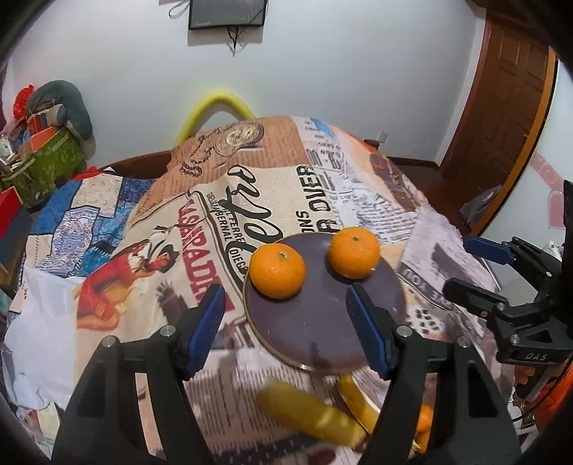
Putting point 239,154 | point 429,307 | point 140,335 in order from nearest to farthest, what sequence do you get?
point 140,335, point 429,307, point 239,154

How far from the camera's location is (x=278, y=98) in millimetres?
1188

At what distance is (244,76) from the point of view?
102.7 cm

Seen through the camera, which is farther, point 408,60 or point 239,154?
point 408,60

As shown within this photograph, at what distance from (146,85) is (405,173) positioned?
209.3cm

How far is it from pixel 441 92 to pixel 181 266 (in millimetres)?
2207

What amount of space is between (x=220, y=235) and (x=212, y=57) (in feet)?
3.843

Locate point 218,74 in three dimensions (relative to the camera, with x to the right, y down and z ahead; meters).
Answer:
(-0.388, -0.886, 0.973)

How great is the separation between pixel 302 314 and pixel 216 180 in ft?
1.010

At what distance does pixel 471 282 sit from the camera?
29.3cm

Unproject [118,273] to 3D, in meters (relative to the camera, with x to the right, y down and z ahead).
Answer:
(-0.228, 0.057, 0.229)

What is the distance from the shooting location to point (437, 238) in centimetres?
34.9

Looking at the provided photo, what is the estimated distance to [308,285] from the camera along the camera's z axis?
26.0 centimetres

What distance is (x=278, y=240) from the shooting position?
0.292m

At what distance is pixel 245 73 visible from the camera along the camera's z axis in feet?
3.317

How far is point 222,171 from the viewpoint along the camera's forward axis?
1.389 ft

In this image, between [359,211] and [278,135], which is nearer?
[359,211]

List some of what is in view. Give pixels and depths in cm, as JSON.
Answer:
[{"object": "cloth", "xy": [149, 272], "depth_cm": 23.9}, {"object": "plate", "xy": [322, 322], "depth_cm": 22.6}, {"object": "yellow fruit", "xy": [308, 411], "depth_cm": 13.6}]
